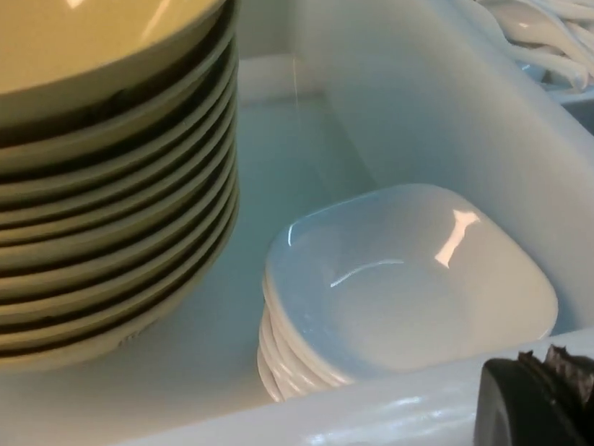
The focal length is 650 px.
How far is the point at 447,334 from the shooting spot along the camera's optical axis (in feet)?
1.053

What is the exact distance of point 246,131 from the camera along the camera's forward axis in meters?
0.552

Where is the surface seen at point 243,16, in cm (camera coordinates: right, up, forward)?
(-4.9, 18.9, 60.2)

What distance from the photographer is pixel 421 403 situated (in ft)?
0.664

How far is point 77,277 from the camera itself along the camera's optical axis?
273mm

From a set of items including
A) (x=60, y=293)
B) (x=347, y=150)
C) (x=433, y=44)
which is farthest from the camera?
(x=347, y=150)

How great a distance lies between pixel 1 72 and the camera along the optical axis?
13.16 inches

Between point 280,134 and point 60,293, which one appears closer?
point 60,293

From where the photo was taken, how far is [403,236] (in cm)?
35.5

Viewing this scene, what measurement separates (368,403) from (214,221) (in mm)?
152

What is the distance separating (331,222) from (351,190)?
0.153 metres

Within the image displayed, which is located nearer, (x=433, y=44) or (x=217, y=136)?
(x=217, y=136)

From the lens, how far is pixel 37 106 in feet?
0.710

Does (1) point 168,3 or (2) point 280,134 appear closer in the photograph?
(1) point 168,3

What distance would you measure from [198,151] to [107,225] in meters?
0.051

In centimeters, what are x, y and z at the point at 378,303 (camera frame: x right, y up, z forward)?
(4.2, -4.1, 33.1)

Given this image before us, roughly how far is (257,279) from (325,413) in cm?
23.9

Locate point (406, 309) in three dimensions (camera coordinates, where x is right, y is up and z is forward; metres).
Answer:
(0.056, -0.044, 0.331)

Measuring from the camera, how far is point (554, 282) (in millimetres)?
324

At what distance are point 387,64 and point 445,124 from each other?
84 millimetres

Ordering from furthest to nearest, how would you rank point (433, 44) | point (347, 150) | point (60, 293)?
point (347, 150) > point (433, 44) > point (60, 293)

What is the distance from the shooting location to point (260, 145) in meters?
0.538

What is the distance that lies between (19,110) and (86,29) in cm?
13.9
